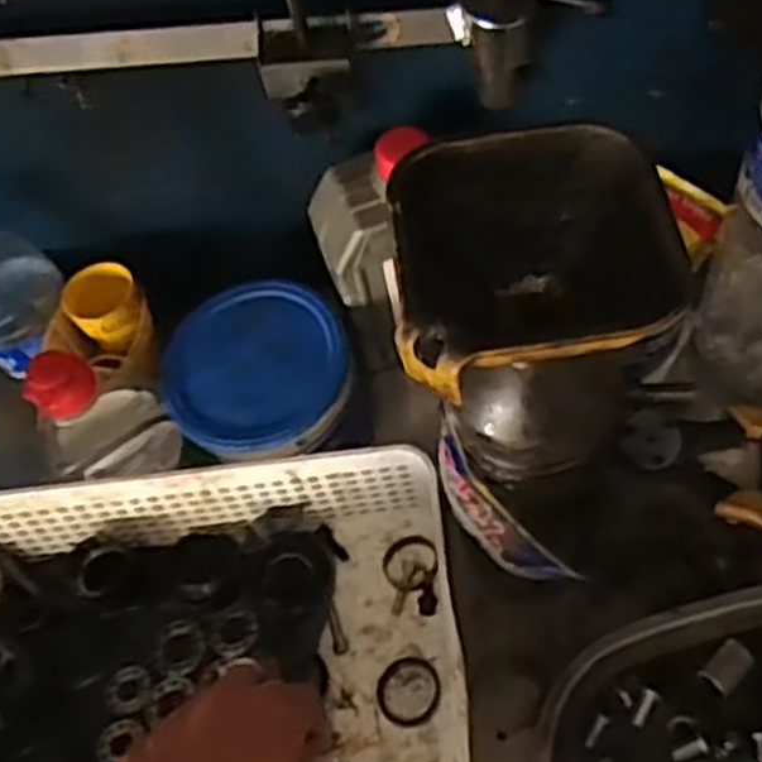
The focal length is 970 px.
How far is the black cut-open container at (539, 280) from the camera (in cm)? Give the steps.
Endpoints: (392, 267), (692, 269)
Real size ~ 10.6 cm
Size in pixels = sqrt((692 - 392)**2 + (269 - 267)**2) = 300 px
Depth = focal length * real size / size in pixels = 970 * 10.6 / 300 = 34.3 cm
